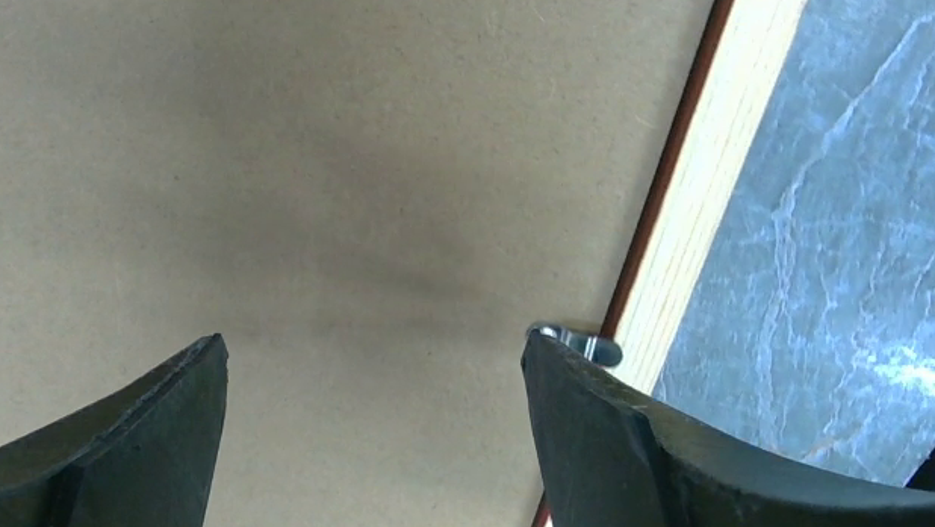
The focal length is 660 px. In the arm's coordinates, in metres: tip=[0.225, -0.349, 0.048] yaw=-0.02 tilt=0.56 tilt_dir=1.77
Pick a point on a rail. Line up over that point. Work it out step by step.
Rail: pixel (719, 162)
Going straight down, the gripper lands at: (389, 313)
Offset right in the image ≈ 0.073 m
Offset up in the image ≈ 0.041 m
Image right, in the arm's axes = (cos(yaw), sin(yaw)) = (cos(-0.02), sin(-0.02)) = (1.000, -0.020)
Image up, in the arm's axes = (-sin(yaw), cos(yaw)) = (0.020, 1.000)
Move = offset right × image right + offset up × image up = 0.073 × (1.000, -0.020) + 0.041 × (0.020, 1.000) = (0.074, 0.040) m
Goal = tip + move = (0.225, -0.349) + (0.074, 0.040) = (0.299, -0.309) m
Length of the move = √(0.074² + 0.040²) = 0.084 m
Lined up already (within 0.02 m)? 0.084 ≥ 0.02, so no
